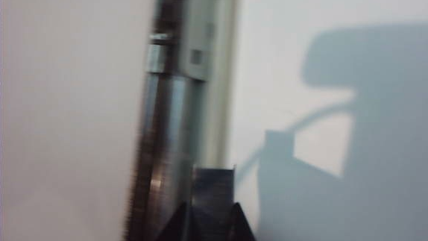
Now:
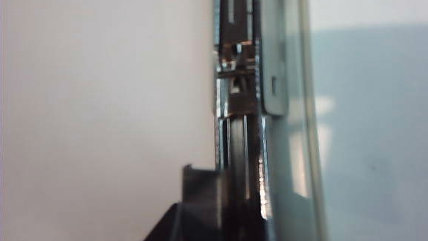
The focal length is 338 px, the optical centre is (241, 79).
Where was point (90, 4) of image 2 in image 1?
[72, 7]
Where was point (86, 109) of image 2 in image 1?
[73, 91]
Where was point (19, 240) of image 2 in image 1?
[24, 205]
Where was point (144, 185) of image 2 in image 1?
[121, 146]
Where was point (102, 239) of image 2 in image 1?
[91, 193]
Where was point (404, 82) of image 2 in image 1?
[306, 45]
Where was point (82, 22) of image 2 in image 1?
[66, 22]
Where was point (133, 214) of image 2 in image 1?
[115, 170]
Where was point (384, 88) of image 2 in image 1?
[292, 51]
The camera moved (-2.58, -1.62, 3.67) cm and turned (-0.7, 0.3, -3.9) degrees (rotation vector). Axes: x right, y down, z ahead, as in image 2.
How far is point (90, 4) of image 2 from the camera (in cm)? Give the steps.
Match in image 1: (72, 7)
Lens distortion: small
Corrected for the turn = (72, 7) rotated by (0.7, -0.3, 3.9) degrees = (75, -9)
Disparity in x = 75 - 90 = -15 px
Pixels from centre = 75 - 241 = -166 px
Depth = (focal length · move right - pixels from centre · move ahead) / disparity = (338 · (-2.58) - (-166) · 3.67) / (-15) = (-872.04 - (-609.22)) / (-15) = -262.82 / (-15) = 17.5 cm
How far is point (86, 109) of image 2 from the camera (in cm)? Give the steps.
Match in image 1: (73, 91)
Lens distortion: small
Corrected for the turn = (73, 91) rotated by (0.7, -0.3, 3.9) degrees = (71, 75)
Disparity in y = 75 - 109 = -34 px
Pixels from centre = 75 - 79 = -4 px
Depth = (focal length · move down - pixels from centre · move ahead) / disparity = (338 · (-1.62) - (-4) · 3.67) / (-34) = (-547.56 - (-14.68)) / (-34) = -532.88 / (-34) = 15.7 cm
